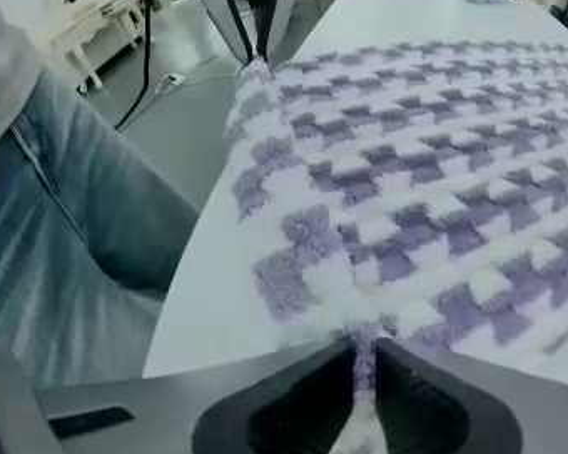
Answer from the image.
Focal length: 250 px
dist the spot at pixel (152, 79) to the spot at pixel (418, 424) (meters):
3.091
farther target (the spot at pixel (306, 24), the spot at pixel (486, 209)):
spot at pixel (306, 24)
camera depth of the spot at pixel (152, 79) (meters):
2.352
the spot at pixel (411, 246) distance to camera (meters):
0.133
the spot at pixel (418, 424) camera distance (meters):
0.064
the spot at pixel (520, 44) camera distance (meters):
0.206
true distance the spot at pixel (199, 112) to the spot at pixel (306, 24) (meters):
1.259
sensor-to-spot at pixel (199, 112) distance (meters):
1.801
